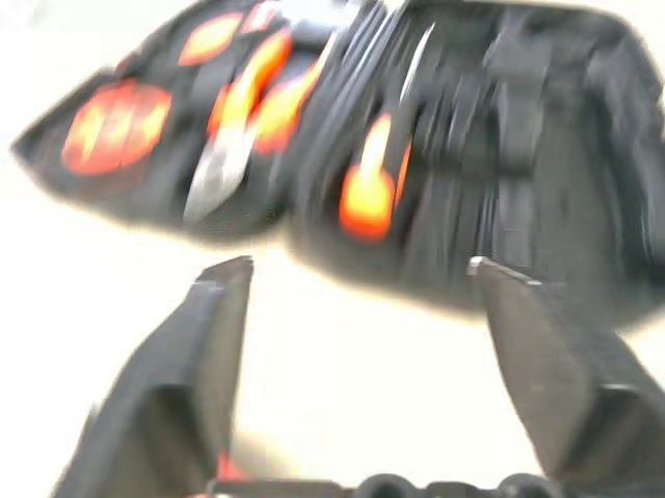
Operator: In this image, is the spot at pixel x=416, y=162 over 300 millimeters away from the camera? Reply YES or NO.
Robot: NO.
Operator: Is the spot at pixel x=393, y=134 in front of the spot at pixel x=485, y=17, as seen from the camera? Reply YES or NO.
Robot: YES.
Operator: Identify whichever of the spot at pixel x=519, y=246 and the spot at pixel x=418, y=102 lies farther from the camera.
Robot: The spot at pixel x=418, y=102.
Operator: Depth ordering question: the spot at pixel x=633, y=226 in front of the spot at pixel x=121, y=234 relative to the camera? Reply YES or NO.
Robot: YES.
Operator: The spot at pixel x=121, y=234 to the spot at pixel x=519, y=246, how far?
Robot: 185 millimeters.
